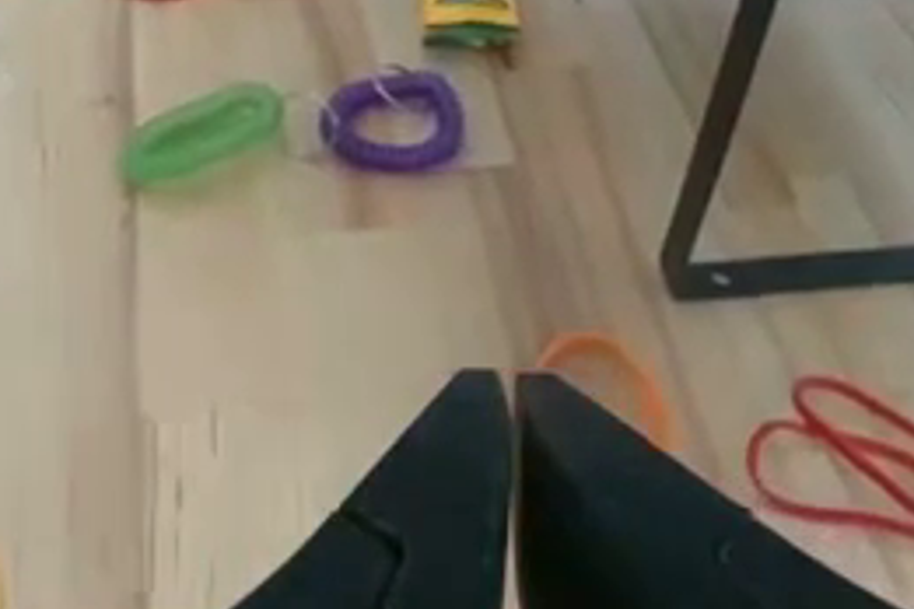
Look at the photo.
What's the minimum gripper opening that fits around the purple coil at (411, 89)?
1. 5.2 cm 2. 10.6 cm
1
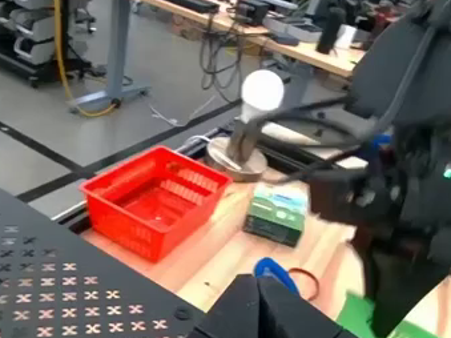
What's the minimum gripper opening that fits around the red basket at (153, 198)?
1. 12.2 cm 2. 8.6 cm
1
